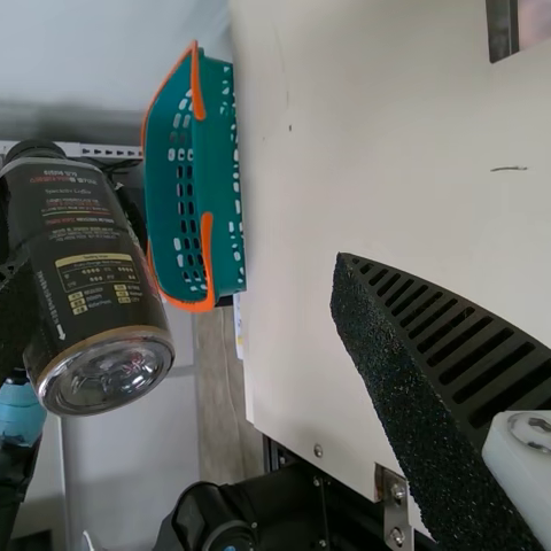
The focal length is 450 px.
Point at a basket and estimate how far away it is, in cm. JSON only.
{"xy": [222, 188], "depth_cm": 60.0}
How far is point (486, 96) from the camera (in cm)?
29.5
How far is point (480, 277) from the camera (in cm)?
30.9
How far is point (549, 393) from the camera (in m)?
0.067
